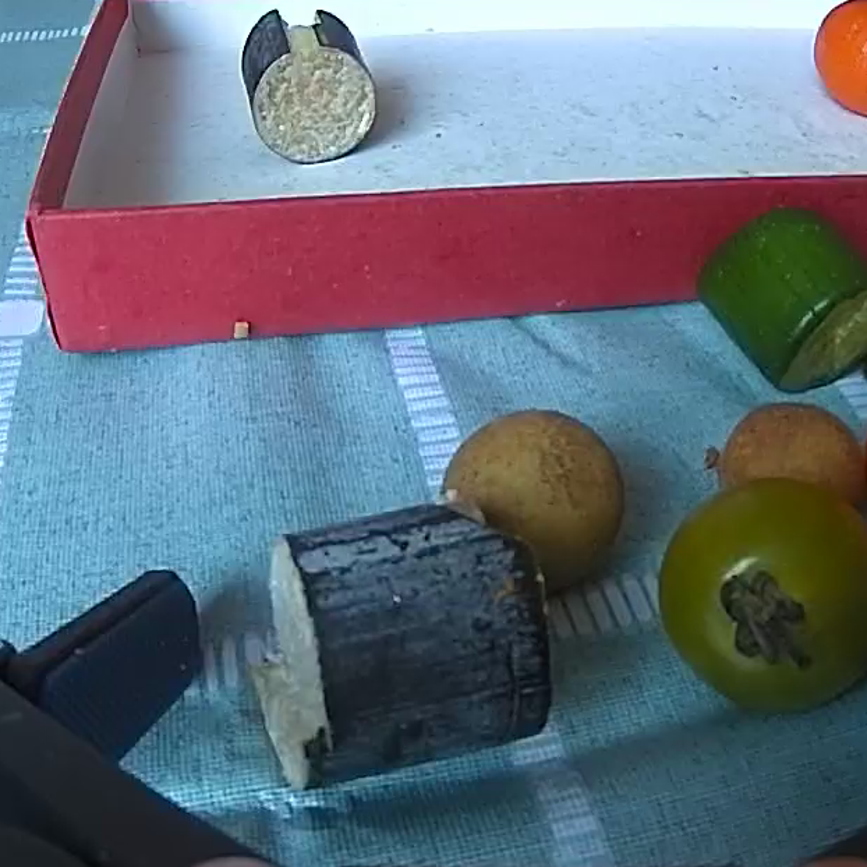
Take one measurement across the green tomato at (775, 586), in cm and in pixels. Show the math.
True size ≈ 3.3 cm
Endpoints: (775, 478), (775, 710)
Size in pixels = 710 - 478 = 232 px
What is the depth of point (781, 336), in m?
0.204
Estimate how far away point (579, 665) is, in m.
0.155
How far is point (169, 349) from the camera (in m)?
0.213
